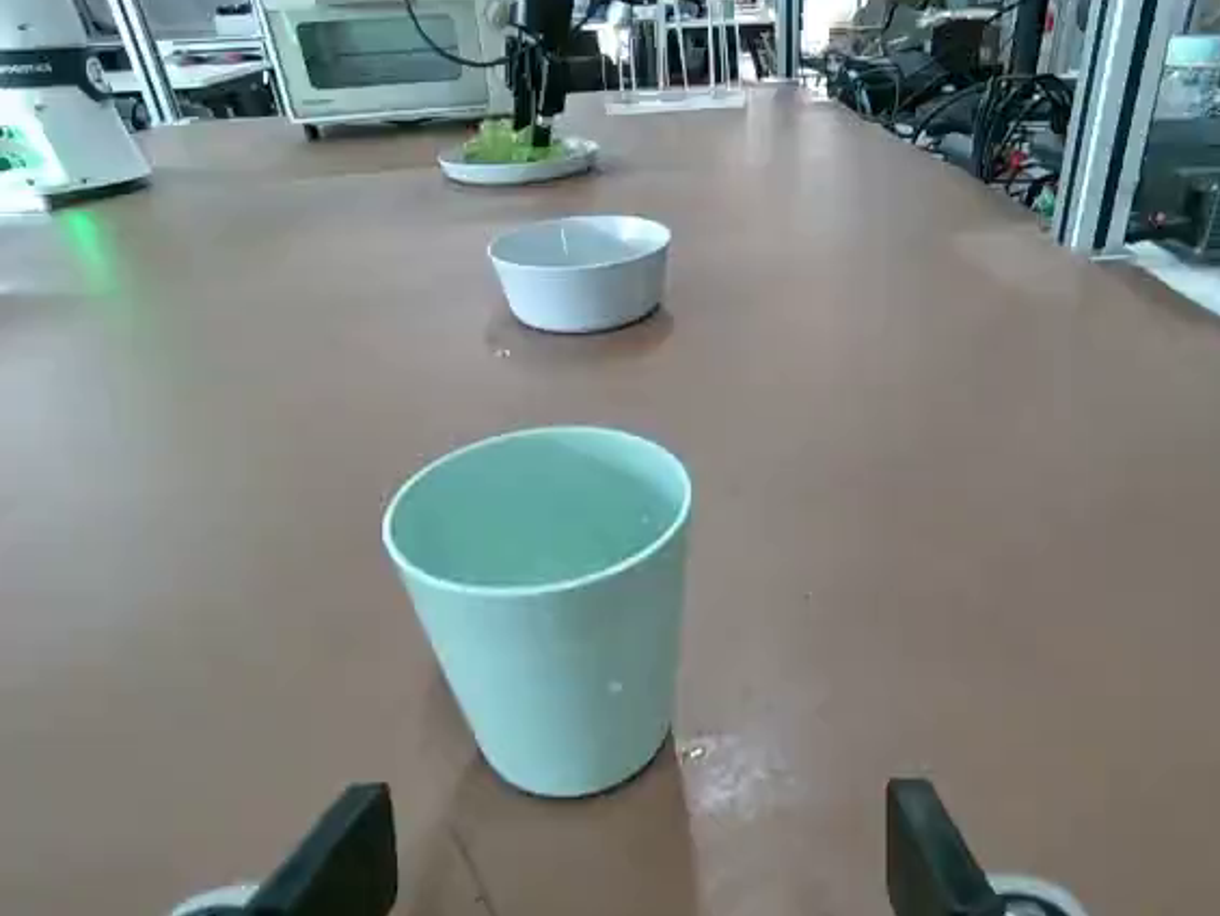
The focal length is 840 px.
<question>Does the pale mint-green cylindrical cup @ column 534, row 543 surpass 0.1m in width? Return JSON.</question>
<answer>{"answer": false}</answer>
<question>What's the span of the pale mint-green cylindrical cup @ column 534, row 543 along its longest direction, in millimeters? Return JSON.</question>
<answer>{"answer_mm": 100}</answer>
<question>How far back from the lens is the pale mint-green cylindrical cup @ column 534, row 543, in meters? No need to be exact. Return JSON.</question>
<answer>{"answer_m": 0.26}</answer>
